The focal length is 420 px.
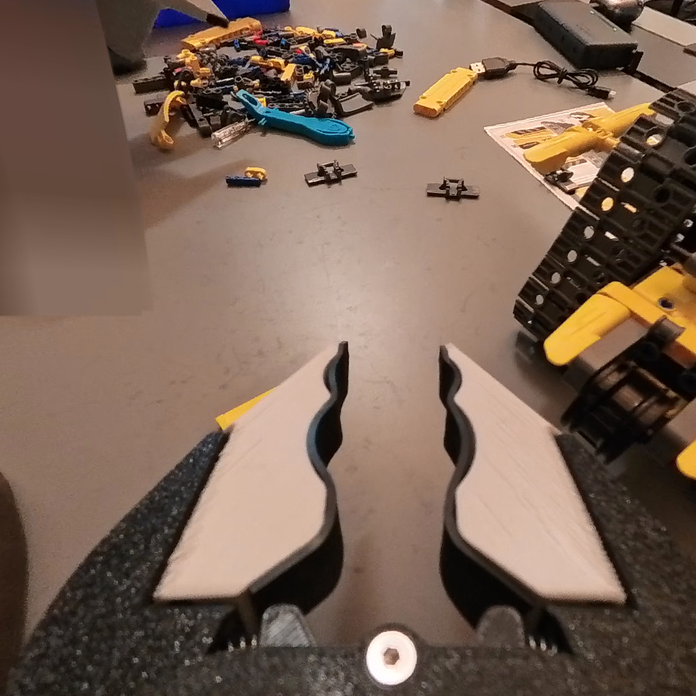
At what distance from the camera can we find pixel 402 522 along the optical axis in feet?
0.557

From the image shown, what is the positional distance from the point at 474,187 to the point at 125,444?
0.275 meters

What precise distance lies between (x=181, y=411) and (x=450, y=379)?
0.145 meters

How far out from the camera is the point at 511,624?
53mm

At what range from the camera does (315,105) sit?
373 mm

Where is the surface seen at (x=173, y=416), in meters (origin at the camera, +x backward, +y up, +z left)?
(-0.214, -0.034, 0.082)

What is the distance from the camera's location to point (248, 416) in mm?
102

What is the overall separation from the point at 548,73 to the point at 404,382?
39.0 cm

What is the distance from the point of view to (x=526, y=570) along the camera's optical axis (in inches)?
2.36

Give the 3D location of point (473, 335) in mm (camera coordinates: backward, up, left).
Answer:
(-230, 6, -71)

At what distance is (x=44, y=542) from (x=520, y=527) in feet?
0.639

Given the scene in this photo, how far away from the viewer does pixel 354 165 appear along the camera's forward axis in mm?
346

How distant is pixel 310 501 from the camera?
0.077 m

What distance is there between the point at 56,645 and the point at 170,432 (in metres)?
0.155

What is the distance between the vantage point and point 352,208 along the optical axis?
310mm

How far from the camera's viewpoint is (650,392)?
117 millimetres

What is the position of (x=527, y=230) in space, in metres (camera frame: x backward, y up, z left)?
(-0.283, 0.079, -0.123)

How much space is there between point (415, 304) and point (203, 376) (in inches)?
4.81
